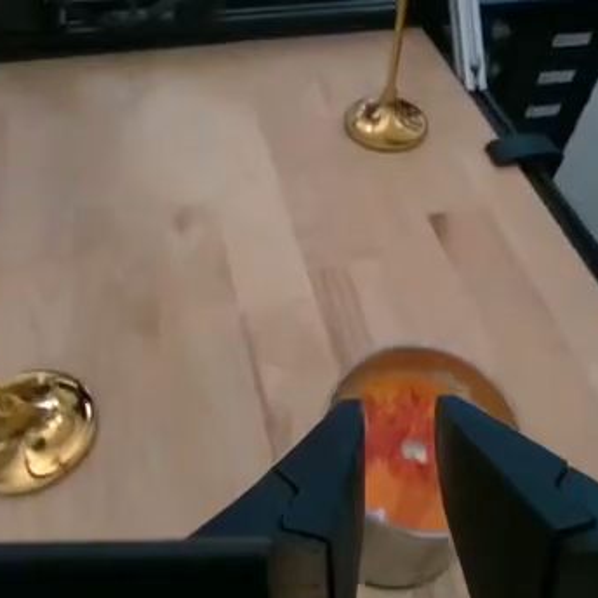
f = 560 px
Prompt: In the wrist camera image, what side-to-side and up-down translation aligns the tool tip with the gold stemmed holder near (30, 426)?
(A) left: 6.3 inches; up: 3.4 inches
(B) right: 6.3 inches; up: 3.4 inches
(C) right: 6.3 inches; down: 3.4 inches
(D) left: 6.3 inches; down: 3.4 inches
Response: D

